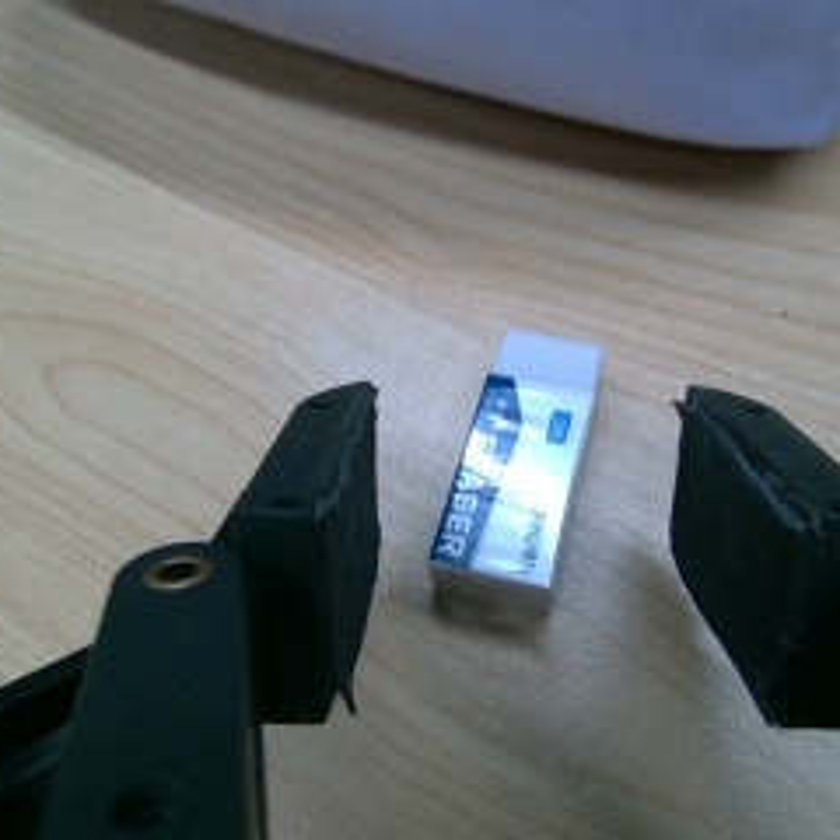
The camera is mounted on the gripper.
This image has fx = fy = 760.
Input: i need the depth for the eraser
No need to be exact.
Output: 4 in.
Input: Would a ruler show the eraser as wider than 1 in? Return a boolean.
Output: False
